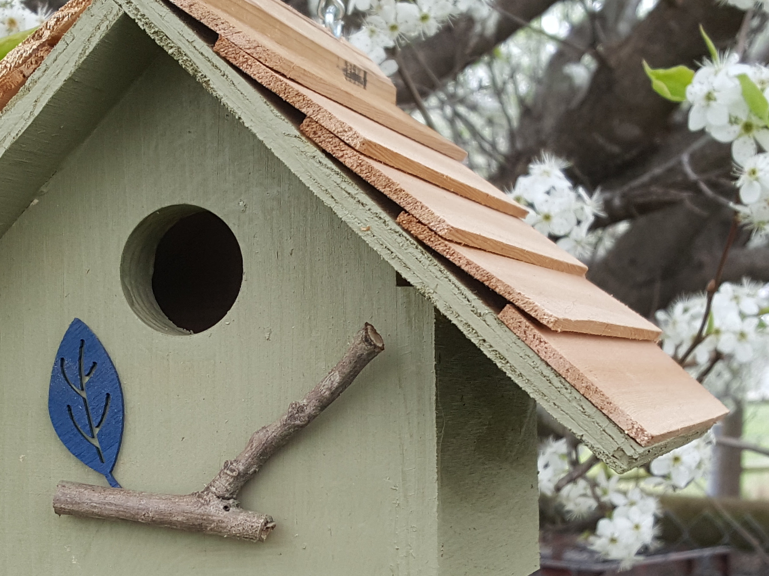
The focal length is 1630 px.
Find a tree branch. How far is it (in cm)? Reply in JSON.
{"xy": [232, 474], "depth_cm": 46.0}
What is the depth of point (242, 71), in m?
0.435
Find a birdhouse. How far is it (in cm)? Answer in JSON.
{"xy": [209, 328], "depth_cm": 48.6}
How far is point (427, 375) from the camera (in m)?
0.446
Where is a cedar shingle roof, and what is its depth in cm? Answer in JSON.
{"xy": [363, 149], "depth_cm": 42.1}
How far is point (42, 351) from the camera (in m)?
0.495
